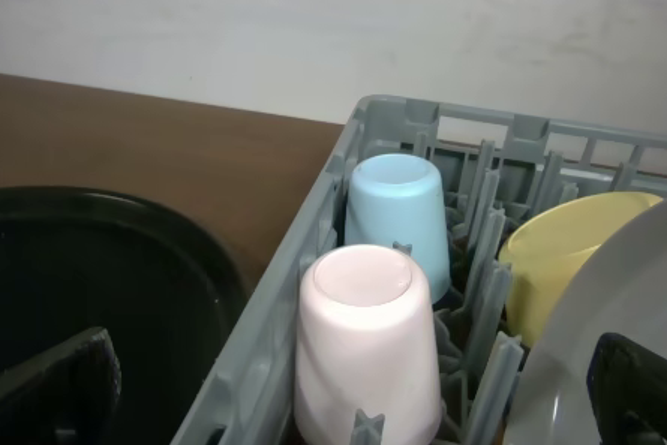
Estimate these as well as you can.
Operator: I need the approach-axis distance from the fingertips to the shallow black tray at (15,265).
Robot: 0.221 m
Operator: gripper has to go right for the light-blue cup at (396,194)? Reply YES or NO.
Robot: YES
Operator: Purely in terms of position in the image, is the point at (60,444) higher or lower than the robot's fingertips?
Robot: Lower
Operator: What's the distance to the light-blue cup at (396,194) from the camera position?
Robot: 0.286 m
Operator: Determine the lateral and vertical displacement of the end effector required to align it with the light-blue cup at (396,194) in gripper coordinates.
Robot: 0.028 m right / 0.056 m down
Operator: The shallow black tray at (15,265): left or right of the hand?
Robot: Left
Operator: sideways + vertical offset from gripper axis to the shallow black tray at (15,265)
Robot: 0.244 m left / 0.134 m down
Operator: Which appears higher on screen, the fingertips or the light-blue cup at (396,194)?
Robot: The light-blue cup at (396,194)
